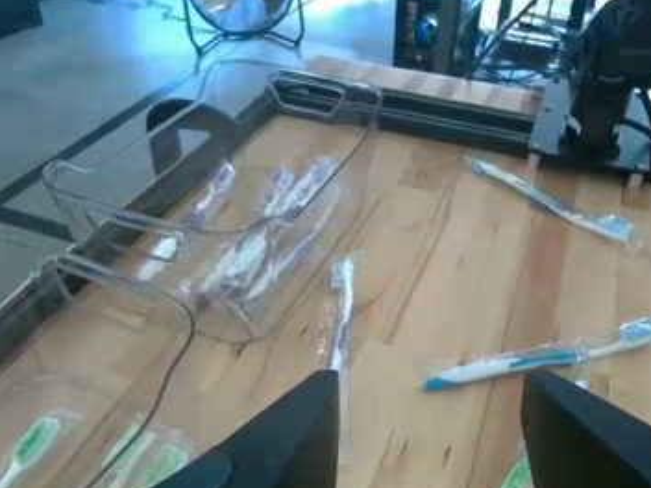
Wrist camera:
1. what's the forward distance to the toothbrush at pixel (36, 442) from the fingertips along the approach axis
20.8 centimetres
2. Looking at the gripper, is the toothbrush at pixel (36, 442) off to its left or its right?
Left
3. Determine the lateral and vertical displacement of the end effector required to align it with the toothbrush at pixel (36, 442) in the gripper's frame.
Left 22.3 centimetres; down 15.3 centimetres
